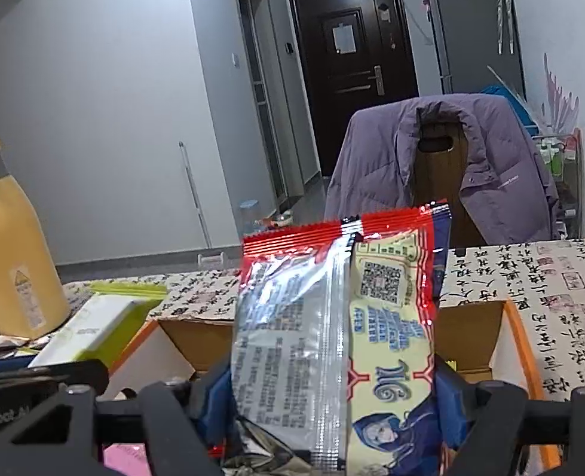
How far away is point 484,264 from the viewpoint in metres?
0.541

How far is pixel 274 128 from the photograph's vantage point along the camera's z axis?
12.738 ft

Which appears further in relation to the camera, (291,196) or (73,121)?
(291,196)

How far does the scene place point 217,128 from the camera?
281.7 centimetres

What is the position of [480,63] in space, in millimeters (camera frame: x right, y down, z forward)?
(1211, -1170, 2584)

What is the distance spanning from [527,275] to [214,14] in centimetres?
296.2

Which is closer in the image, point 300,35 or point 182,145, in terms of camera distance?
point 182,145

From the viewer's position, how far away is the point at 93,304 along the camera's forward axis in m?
0.248

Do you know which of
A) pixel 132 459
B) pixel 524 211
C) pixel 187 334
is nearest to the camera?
pixel 132 459

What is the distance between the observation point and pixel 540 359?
33.8 centimetres

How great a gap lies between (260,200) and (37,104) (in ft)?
6.517

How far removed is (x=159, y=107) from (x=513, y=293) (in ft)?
8.980

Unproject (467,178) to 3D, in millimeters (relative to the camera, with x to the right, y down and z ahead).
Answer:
(437, -153, 1052)

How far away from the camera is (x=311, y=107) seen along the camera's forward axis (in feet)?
15.350

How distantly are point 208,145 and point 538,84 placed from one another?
2.054m

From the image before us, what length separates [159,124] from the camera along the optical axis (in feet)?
9.212

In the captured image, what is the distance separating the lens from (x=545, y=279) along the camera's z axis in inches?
18.25

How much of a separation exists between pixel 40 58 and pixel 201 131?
157.5 cm

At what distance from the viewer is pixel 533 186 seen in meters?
1.003

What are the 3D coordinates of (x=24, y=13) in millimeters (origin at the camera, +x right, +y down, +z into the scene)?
(-2196, -1810, 2774)

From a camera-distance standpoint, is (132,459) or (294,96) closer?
(132,459)

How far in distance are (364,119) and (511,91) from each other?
76.58 inches

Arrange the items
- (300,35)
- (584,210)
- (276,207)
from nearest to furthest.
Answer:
1. (584,210)
2. (276,207)
3. (300,35)
